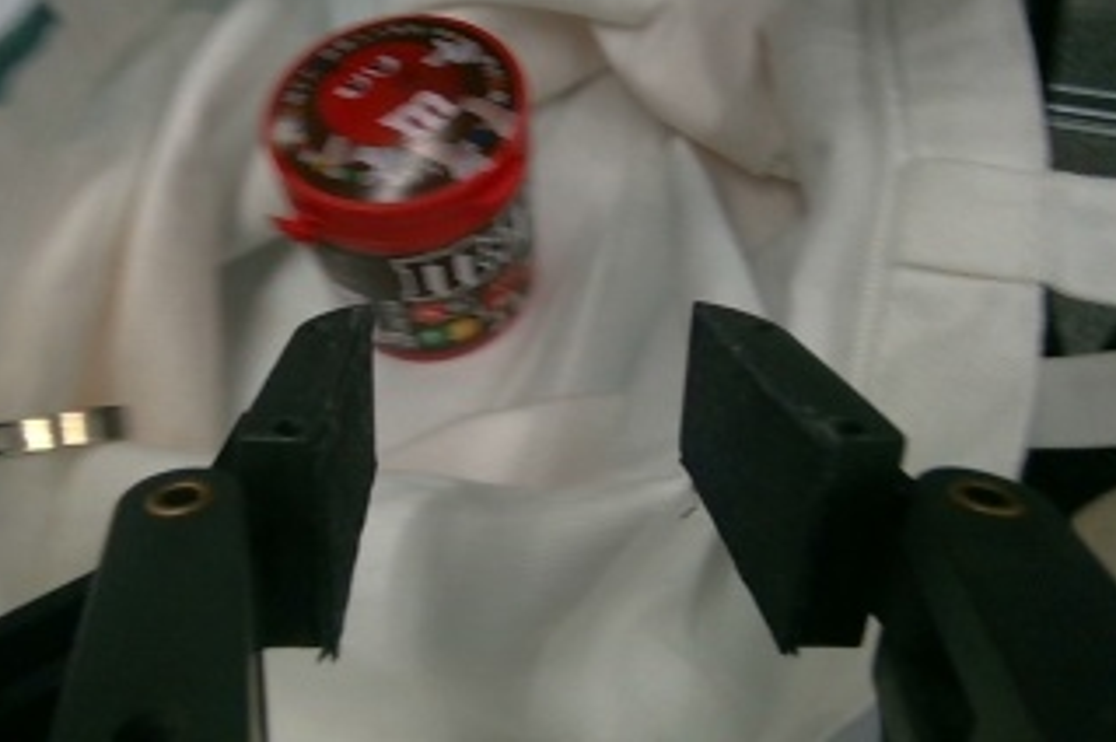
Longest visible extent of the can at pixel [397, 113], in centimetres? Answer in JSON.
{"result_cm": 9.2}
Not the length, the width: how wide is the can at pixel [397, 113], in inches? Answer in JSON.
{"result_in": 2.1}
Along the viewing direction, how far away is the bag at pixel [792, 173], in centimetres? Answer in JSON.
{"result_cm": 22.6}
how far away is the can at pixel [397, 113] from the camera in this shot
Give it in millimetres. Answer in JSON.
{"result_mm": 173}
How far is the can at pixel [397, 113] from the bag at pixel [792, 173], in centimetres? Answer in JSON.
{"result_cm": 12.5}
